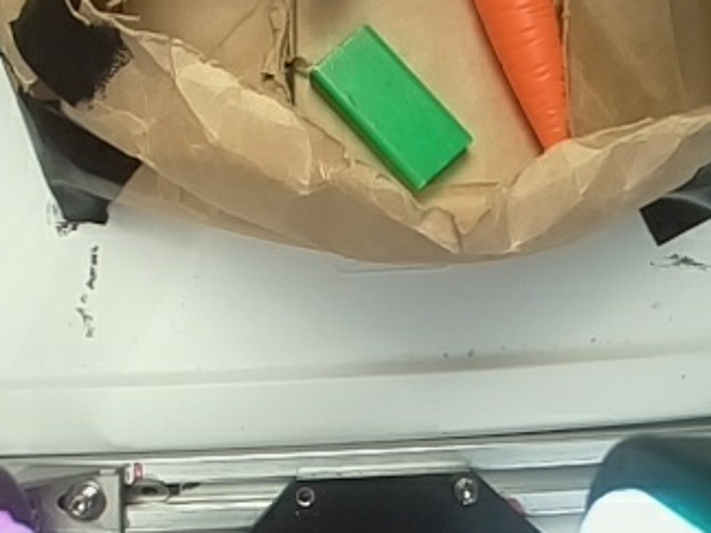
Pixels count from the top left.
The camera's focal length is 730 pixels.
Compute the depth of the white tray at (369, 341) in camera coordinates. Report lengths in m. 0.290 meters
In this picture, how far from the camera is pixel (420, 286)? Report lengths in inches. 11.5 inches
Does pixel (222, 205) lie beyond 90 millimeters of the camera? yes
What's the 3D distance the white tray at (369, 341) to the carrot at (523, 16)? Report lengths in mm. 137 millimeters
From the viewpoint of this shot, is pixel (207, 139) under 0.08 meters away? no
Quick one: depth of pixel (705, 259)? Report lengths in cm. 30.2 centimeters
